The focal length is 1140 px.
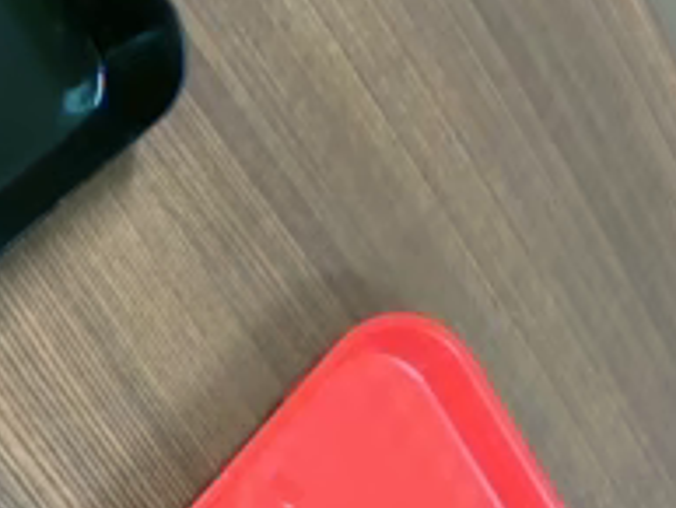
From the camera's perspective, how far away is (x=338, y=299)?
43.0cm

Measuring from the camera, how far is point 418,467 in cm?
44.6

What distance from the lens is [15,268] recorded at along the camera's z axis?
34.3 centimetres

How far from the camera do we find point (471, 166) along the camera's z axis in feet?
1.589

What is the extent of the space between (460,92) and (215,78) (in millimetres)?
122

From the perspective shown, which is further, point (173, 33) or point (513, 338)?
point (513, 338)

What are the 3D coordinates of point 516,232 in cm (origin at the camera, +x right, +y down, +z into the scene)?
(7.1, -0.8, 49.9)

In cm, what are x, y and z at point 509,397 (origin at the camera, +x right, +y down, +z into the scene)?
(6.8, 5.9, 48.6)

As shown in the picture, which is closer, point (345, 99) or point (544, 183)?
point (345, 99)

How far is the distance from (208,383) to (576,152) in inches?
8.70

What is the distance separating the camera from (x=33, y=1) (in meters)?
0.353

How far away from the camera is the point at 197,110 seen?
39.6 centimetres

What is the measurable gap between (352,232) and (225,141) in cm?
6.4

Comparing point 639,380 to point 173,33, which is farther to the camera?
point 639,380

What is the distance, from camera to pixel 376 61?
454mm

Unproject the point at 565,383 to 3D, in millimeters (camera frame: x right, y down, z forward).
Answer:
(94, 56, 510)

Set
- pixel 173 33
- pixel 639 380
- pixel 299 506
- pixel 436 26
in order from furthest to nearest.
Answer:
pixel 639 380, pixel 436 26, pixel 299 506, pixel 173 33

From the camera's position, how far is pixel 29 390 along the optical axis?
34.2 cm

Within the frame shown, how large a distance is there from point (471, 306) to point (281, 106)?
11.8 centimetres

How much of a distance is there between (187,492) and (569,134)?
24.7 cm

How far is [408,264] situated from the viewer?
455 millimetres

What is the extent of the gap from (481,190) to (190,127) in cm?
14.3

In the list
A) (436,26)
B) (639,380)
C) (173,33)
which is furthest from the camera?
(639,380)
